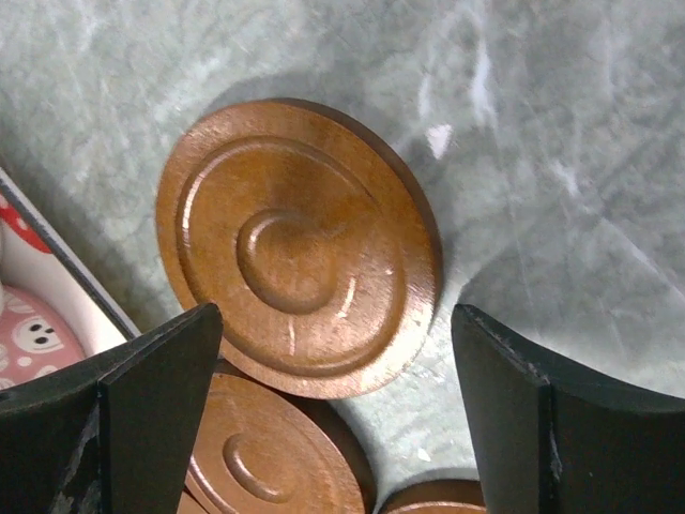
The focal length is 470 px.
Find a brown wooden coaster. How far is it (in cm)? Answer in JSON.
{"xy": [299, 236], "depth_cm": 15.9}
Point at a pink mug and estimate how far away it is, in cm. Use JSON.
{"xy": [31, 347], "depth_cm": 21.9}
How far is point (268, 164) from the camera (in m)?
0.150
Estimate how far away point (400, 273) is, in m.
0.146
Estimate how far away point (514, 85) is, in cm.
12.1
